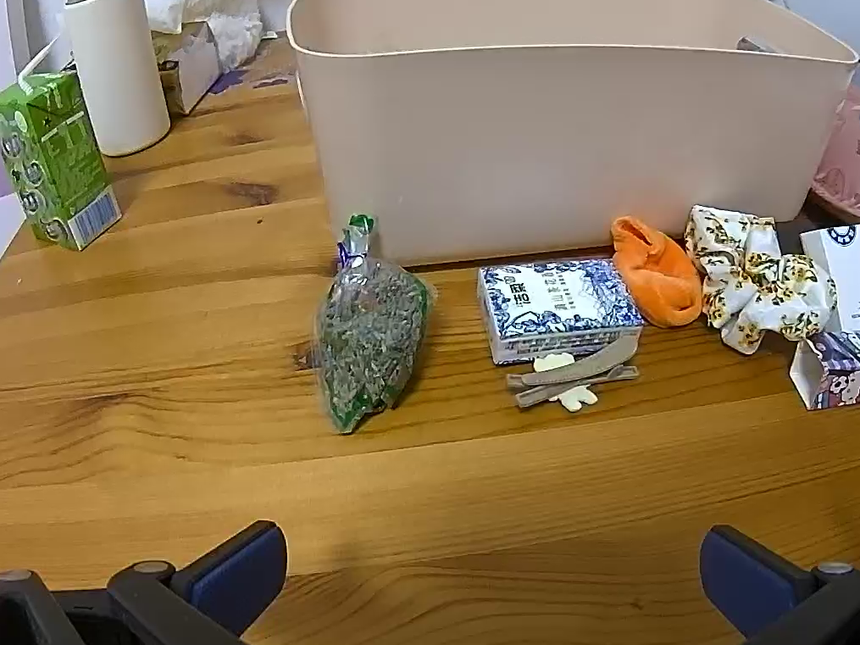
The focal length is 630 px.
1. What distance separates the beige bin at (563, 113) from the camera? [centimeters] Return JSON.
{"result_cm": 25.1}
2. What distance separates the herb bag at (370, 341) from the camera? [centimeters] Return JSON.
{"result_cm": 23.8}
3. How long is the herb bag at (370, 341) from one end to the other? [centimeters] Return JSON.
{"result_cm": 7.5}
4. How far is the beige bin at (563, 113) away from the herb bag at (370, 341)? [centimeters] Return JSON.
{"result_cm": 12.5}
